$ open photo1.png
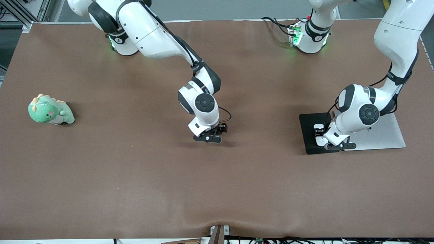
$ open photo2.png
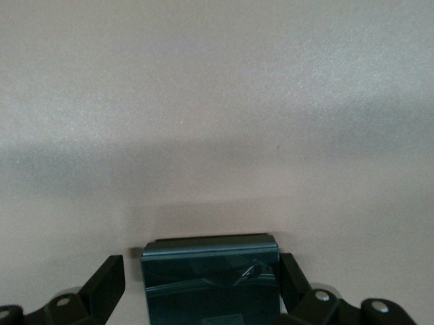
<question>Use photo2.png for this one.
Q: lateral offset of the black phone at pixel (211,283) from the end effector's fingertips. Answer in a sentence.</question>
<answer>I'd say 7 mm right.</answer>
